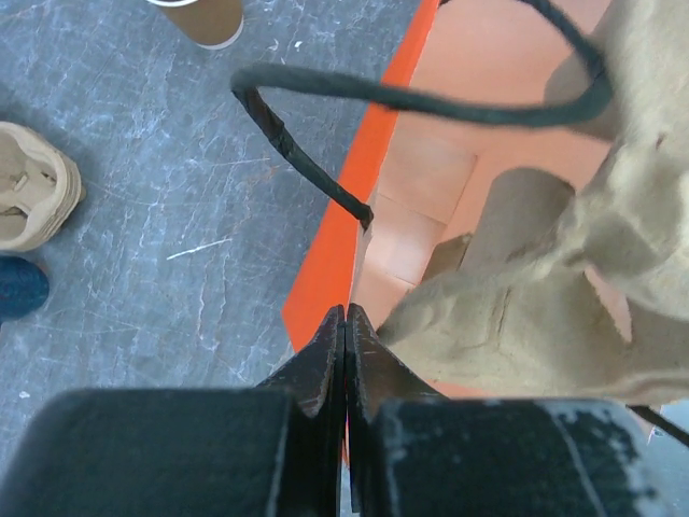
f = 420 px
<question>I'd like to know the distance between point x=160, y=84 and point x=17, y=120. Measure in inches. Digits only.</question>
<answer>6.2</answer>
<question>Point x=159, y=336 is how far from the camera, in inches? Digits only.</question>
<answer>16.6</answer>
<question>need distance point x=84, y=232 to point x=159, y=336
Measure in inches. Digits only.</question>
<answer>5.3</answer>
<question>How far does the camera sit from point x=160, y=84, in inches? Digits only.</question>
<answer>17.2</answer>
<question>dist point x=69, y=57 to point x=37, y=70, in inches? Digits only.</question>
<answer>1.5</answer>
<question>Estimate the distance from the camera to point x=37, y=70. Measure in inches. Digits only.</question>
<answer>17.5</answer>
